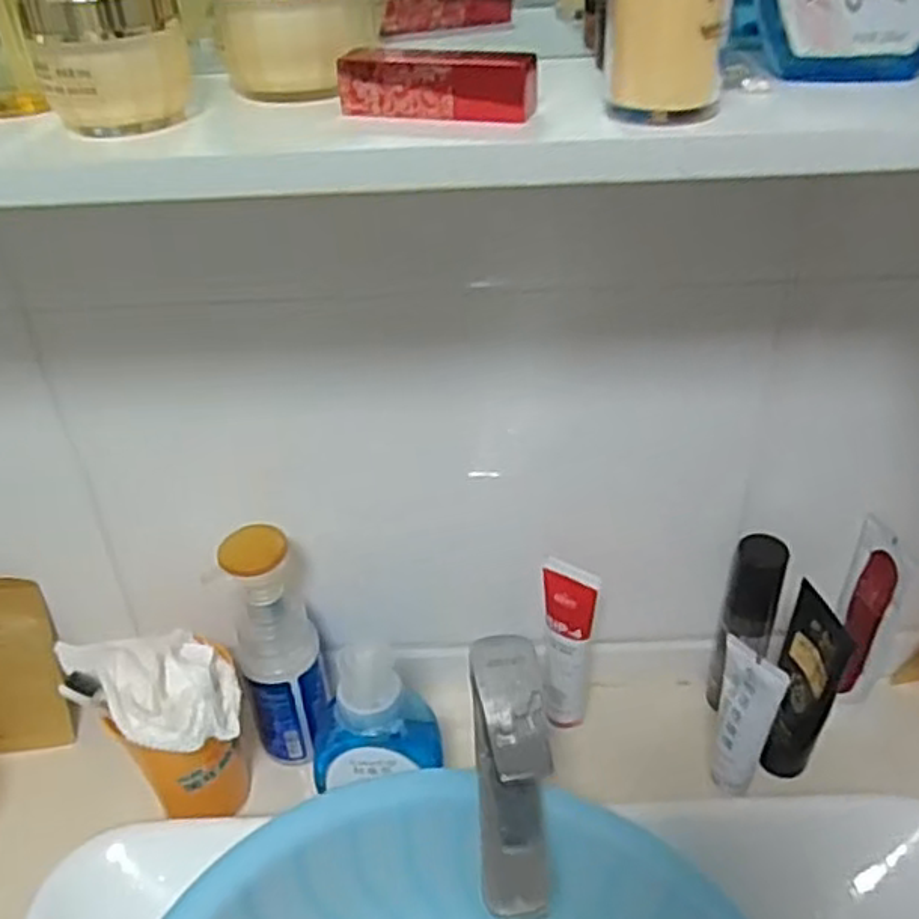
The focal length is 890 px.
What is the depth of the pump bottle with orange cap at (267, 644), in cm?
62.0
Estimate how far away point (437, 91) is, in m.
0.337
